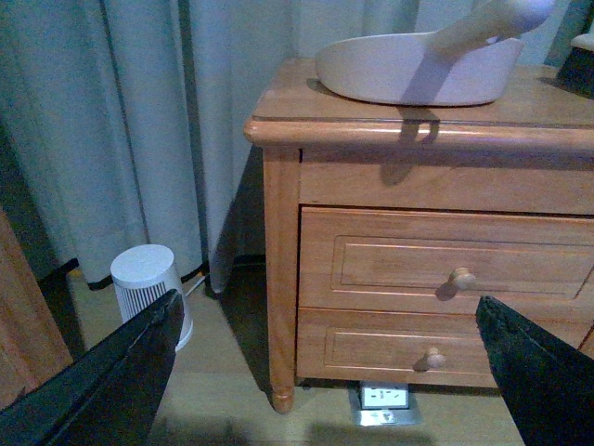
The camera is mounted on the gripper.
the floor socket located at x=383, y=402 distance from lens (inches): 23.9
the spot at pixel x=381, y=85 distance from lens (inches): 14.5
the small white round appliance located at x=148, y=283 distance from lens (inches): 24.8
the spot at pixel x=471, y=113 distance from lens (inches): 13.8
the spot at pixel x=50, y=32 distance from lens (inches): 21.6
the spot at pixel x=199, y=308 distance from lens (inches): 32.3
